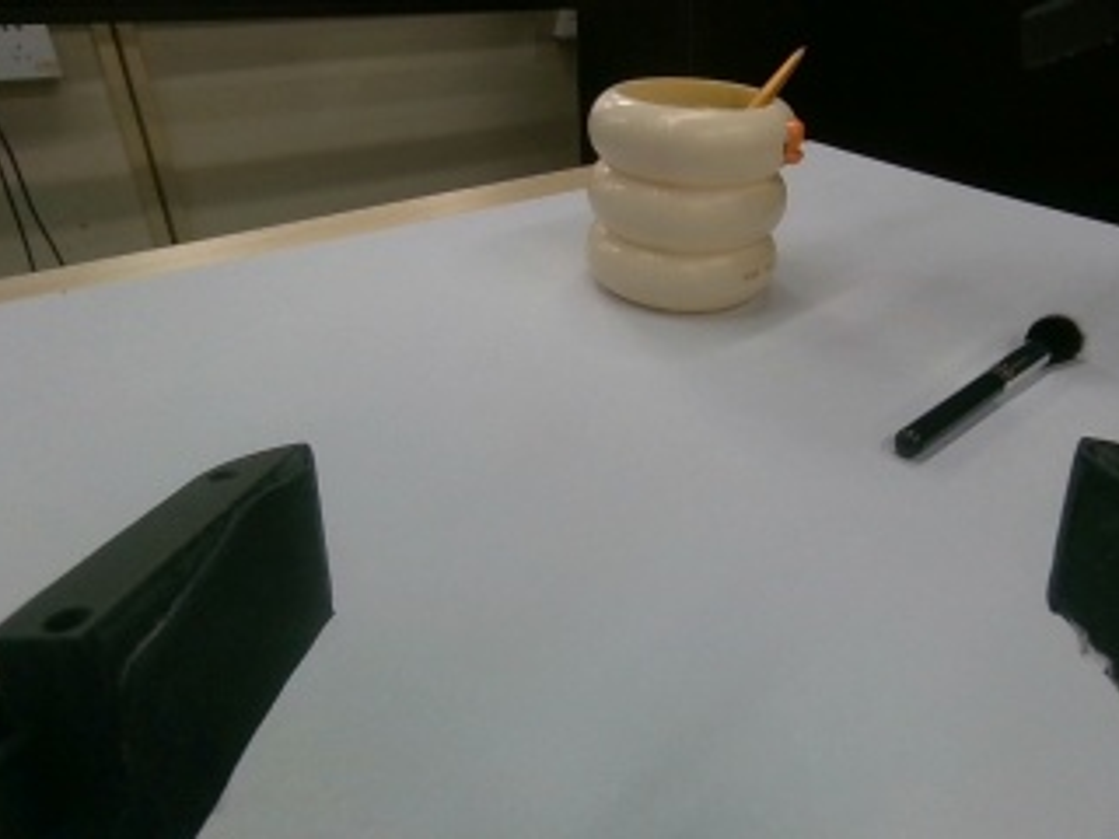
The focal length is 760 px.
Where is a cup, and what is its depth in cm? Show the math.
Pixel: (687, 194)
Opposite edges: (589, 188), (785, 188)
Span in pixels = 785 - 589 = 196 px
Real span ~ 9.6 cm
Depth = focal length * real span / span in pixels = 760 * 9.6 / 196 = 37.2 cm
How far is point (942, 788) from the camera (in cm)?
18.1
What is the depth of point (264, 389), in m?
0.313
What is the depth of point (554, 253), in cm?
44.8
